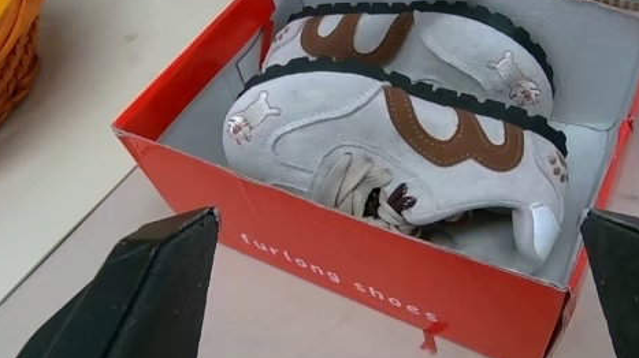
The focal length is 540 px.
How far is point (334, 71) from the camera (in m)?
0.237
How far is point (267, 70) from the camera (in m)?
0.247
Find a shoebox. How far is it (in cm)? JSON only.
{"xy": [593, 8], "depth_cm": 24.6}
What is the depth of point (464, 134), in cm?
22.4
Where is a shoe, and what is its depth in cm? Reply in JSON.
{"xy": [464, 48], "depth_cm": 25.9}
